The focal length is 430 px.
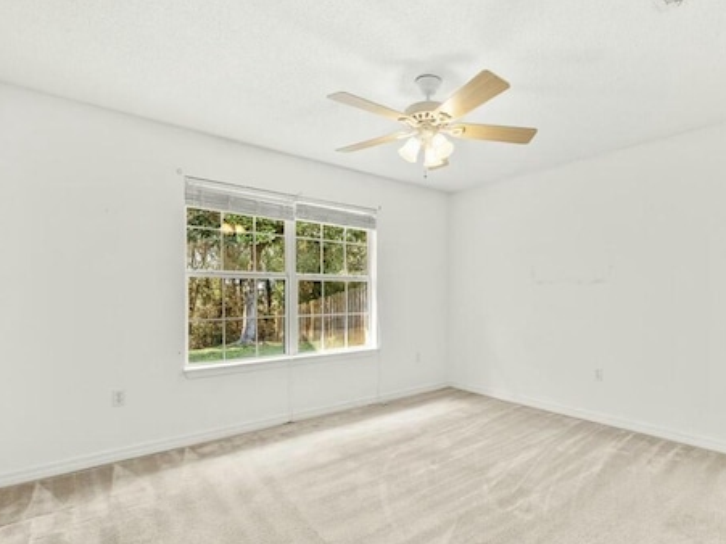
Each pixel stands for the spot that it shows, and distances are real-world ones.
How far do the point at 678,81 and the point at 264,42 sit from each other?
2.47 meters

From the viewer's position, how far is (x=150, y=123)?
3.58 meters

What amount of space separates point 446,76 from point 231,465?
2954 millimetres

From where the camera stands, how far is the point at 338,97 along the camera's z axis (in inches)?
88.5

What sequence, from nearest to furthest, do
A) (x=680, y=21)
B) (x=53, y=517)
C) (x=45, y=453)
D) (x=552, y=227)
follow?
(x=680, y=21)
(x=53, y=517)
(x=45, y=453)
(x=552, y=227)

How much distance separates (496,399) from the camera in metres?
4.65

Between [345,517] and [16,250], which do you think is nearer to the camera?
[345,517]

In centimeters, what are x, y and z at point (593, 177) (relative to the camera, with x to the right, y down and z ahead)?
(221, -89, 395)

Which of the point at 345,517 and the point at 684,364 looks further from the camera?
the point at 684,364

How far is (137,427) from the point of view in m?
3.35

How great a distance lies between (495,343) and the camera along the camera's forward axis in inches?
190

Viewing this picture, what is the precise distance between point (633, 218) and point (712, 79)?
1.34 meters

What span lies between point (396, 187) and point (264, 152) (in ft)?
5.19

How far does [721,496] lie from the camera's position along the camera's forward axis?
2.28 meters

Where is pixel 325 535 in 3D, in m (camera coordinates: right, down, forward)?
(-0.18, 1.33, 2.13)

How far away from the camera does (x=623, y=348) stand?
3.62 m

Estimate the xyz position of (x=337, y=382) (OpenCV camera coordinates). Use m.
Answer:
(-0.24, 1.14, 4.42)

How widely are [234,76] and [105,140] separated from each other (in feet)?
4.00

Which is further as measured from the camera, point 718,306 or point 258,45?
point 718,306

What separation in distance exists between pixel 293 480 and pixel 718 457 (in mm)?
3064

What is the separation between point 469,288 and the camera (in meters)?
5.19

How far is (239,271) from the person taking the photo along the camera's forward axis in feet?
13.1

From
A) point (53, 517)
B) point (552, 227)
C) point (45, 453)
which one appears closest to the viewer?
point (53, 517)
